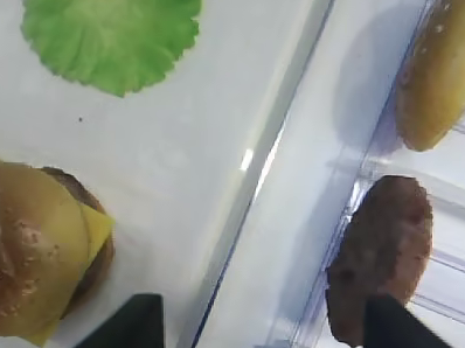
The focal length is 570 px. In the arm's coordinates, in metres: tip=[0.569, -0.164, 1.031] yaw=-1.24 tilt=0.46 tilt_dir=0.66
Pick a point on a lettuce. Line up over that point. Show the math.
Lettuce: pixel (110, 8)
Going straight down, the gripper lands at: (322, 267)
Error right in the image: about -0.135 m
Error up in the image: about 0.163 m
Image right, in the arm's axes = (cos(yaw), sin(yaw)) = (cos(-1.24), sin(-1.24)) = (0.325, -0.946)
Image up, in the arm's axes = (-sin(yaw), cos(yaw)) = (0.946, 0.325)
Move = error right * image right + error up * image up = -0.135 * (0.325, -0.946) + 0.163 * (0.946, 0.325) = (0.110, 0.181) m
Goal = tip + move = (0.569, -0.164) + (0.110, 0.181) = (0.679, 0.017) m
Length of the move = sqrt(0.110^2 + 0.181^2) = 0.212 m
Already lined up (within 0.02 m)? 0.212 >= 0.02, so no
